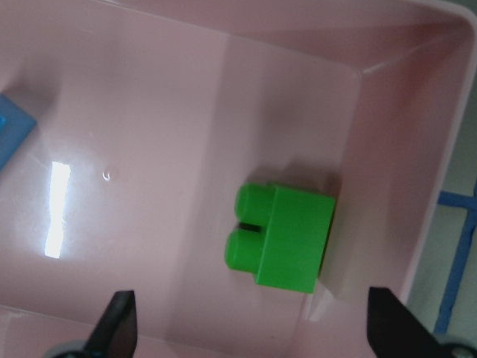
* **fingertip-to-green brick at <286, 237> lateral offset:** right 2.8 centimetres
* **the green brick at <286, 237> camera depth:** 23.8 centimetres
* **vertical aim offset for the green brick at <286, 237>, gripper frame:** up 0.3 centimetres
